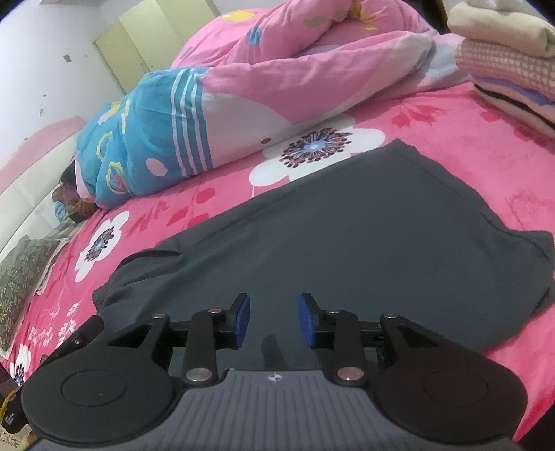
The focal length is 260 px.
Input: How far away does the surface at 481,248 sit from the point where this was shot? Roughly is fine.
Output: It's about 162 millimeters away.
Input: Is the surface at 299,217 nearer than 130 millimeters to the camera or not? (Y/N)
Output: N
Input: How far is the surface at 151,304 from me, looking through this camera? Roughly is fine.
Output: I'd estimate 259 millimeters.
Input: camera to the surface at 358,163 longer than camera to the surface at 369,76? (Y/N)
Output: N
